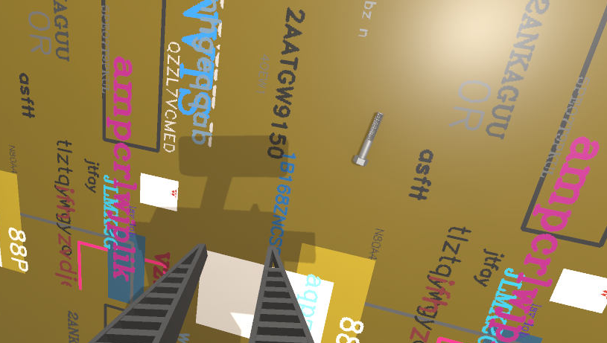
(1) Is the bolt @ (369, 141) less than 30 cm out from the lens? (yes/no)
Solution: Yes
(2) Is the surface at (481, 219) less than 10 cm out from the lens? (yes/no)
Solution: No
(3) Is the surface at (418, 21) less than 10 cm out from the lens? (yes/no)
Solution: No
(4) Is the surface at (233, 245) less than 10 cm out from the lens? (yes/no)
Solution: No
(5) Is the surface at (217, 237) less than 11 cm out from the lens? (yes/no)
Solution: No
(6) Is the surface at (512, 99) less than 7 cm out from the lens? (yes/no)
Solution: No
